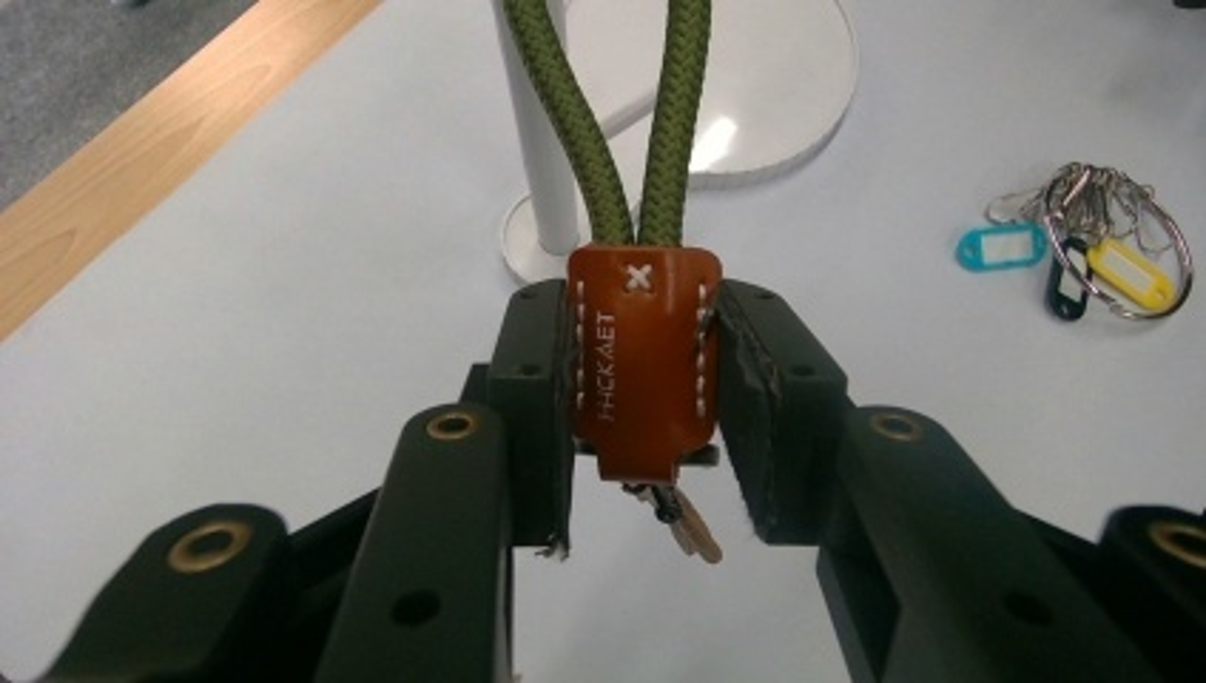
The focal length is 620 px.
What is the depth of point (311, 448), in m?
0.289
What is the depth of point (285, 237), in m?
0.319
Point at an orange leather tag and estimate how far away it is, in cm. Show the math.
Position in the image: (641, 288)
Opposite edges: (639, 482), (646, 249)
Size in the image = √((646 - 639)² + (482 - 249)²) = 233 px
Actual size ≈ 3.7 cm
Distance = focal length · actual size / size in the image = 620 · 3.7 / 233 = 9.8 cm
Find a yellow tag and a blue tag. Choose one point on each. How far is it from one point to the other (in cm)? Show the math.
Yellow tag: at (1124, 268), depth ≈ 31.5 cm
Blue tag: at (999, 249), depth ≈ 31.8 cm
Difference in the image plane ≈ 6.4 cm
Depth difference = 31.8 - 31.5 = 0.3 cm
Distance = √(difference in the image plane² + depth difference²) = √(6.4² + 0.3²) = 6.4 cm
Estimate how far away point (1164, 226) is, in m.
0.322
